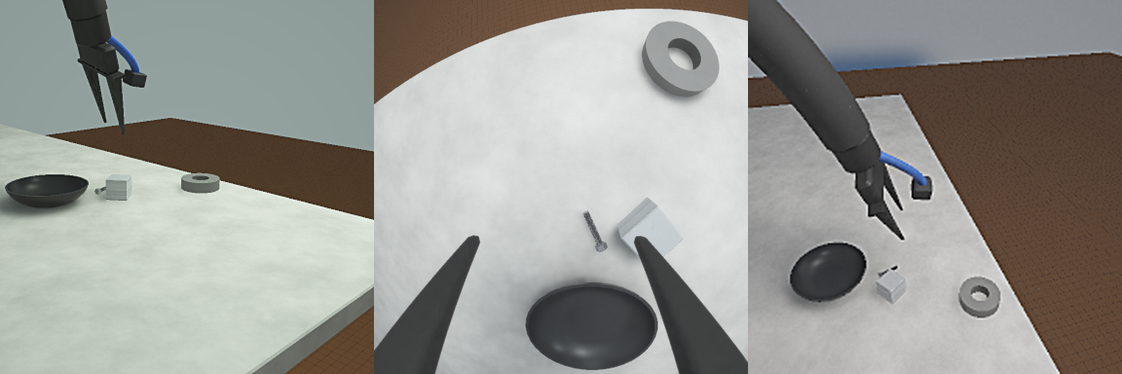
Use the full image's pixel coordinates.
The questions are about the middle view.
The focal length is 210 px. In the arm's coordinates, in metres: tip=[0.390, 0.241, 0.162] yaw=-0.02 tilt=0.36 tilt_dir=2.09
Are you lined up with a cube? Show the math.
Cube: at (649, 227)
Where the gripper would land: (580, 193)
Gap right in the image: about 0.054 m
Gap up in the image: about -0.017 m
Image right, in the arm's axes = (cos(yaw), sin(yaw)) = (cos(-0.02), sin(-0.02)) = (1.000, -0.020)
Image up, in the arm's axes = (-sin(yaw), cos(yaw)) = (0.020, 1.000)
Move = gap right * image right + gap up * image up = 0.054 * (1.000, -0.020) + (-0.017) * (0.020, 1.000) = (0.054, -0.018) m
Goal = tip + move = (0.390, 0.241) + (0.054, -0.018) = (0.444, 0.223) m
Length of the move = sqrt(0.054^2 + (-0.018)^2) = 0.057 m
Lined up (within 0.02 m)? 0.057 >= 0.02, so no
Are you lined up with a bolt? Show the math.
Bolt: at (595, 233)
Where the gripper would land: (580, 193)
Gap right in the image: about 0.015 m
Gap up in the image: about -0.034 m
Image right, in the arm's axes = (cos(yaw), sin(yaw)) = (cos(-0.02), sin(-0.02)) = (1.000, -0.020)
Image up, in the arm's axes = (-sin(yaw), cos(yaw)) = (0.020, 1.000)
Move = gap right * image right + gap up * image up = 0.015 * (1.000, -0.020) + (-0.034) * (0.020, 1.000) = (0.014, -0.034) m
Goal = tip + move = (0.390, 0.241) + (0.014, -0.034) = (0.404, 0.207) m
Length of the move = sqrt(0.014^2 + (-0.034)^2) = 0.037 m
Lined up (within 0.02 m)? 0.037 >= 0.02, so no
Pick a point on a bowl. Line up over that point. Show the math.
Bowl: at (592, 325)
Where the gripper would land: (580, 193)
Gap right in the image: about 0.020 m
Gap up in the image: about -0.149 m
Image right, in the arm's axes = (cos(yaw), sin(yaw)) = (cos(-0.02), sin(-0.02)) = (1.000, -0.020)
Image up, in the arm's axes = (-sin(yaw), cos(yaw)) = (0.020, 1.000)
Move = gap right * image right + gap up * image up = 0.020 * (1.000, -0.020) + (-0.149) * (0.020, 1.000) = (0.017, -0.149) m
Goal = tip + move = (0.390, 0.241) + (0.017, -0.149) = (0.407, 0.092) m
Length of the move = sqrt(0.017^2 + (-0.149)^2) = 0.150 m
Lined up to begin with (within 0.02 m)? 0.150 >= 0.02, so no
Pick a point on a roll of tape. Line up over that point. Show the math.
Roll of tape: at (669, 70)
Where the gripper would land: (580, 193)
Gap right in the image: about 0.075 m
Gap up in the image: about 0.108 m
Image right, in the arm's axes = (cos(yaw), sin(yaw)) = (cos(-0.02), sin(-0.02)) = (1.000, -0.020)
Image up, in the arm's axes = (-sin(yaw), cos(yaw)) = (0.020, 1.000)
Move = gap right * image right + gap up * image up = 0.075 * (1.000, -0.020) + 0.108 * (0.020, 1.000) = (0.077, 0.106) m
Goal = tip + move = (0.390, 0.241) + (0.077, 0.106) = (0.467, 0.347) m
Length of the move = sqrt(0.077^2 + 0.106^2) = 0.131 m
Lined up to begin with (within 0.02 m)? 0.131 >= 0.02, so no
